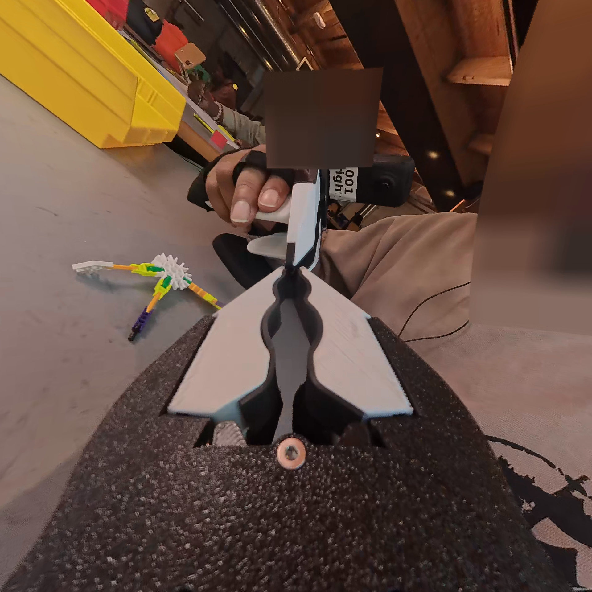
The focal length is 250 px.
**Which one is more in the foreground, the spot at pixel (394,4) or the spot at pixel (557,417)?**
the spot at pixel (557,417)

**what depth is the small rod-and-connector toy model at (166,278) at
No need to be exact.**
9 in

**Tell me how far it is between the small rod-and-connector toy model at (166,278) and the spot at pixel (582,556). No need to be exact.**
14 in

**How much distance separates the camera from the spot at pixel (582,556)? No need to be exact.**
6 in

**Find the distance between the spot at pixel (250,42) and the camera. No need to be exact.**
191 in

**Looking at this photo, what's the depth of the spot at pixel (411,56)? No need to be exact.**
124 in

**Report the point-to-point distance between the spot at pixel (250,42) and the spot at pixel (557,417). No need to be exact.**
274 in

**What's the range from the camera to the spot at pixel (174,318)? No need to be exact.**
8 in

